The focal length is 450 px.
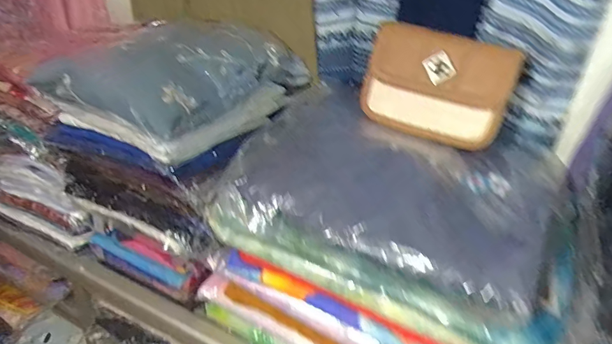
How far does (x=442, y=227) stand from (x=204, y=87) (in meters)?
0.367

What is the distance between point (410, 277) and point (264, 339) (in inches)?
10.34

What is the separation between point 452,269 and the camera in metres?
0.458

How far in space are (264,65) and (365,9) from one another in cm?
17.3

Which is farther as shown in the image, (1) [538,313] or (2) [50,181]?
(2) [50,181]

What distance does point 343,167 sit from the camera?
1.874 feet

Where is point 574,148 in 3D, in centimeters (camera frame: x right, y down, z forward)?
(37.4, -3.3, 63.4)

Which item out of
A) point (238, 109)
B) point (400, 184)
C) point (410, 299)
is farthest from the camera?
point (238, 109)

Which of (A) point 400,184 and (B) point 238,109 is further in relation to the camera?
(B) point 238,109

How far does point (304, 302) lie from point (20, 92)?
0.543m

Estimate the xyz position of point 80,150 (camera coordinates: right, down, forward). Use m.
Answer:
(-0.341, -0.033, 0.686)

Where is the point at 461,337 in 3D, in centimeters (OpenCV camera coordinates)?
(16.4, 17.5, 48.1)

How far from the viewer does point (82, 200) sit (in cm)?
71.8

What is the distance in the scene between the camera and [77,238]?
0.782 meters

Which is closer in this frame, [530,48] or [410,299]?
[410,299]

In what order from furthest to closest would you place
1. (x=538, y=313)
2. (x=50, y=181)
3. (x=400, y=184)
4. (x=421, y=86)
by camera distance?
(x=50, y=181), (x=421, y=86), (x=400, y=184), (x=538, y=313)

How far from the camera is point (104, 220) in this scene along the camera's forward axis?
72.2cm

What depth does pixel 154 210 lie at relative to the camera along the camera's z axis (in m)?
0.648

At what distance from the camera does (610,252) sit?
0.445 meters

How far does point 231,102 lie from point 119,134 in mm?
165

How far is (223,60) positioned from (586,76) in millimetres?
483

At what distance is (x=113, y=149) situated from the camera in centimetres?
63.6

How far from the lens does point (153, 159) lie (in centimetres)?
58.1
